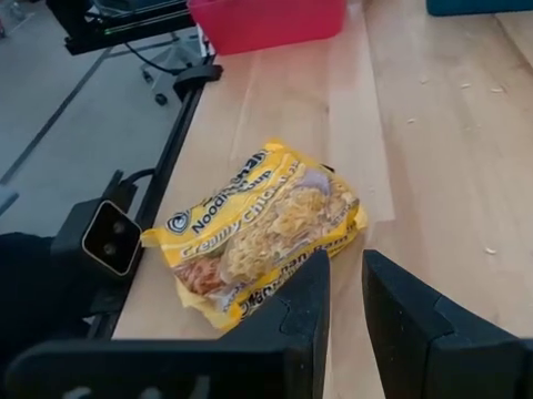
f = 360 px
### How far sideways must you move the gripper to be aligned with the yellow noodle packet at (x=237, y=243)?
0.058 meters to the left

### By how much should the gripper move forward to bring its tips level with the yellow noodle packet at (x=237, y=243)?
about 0.099 meters

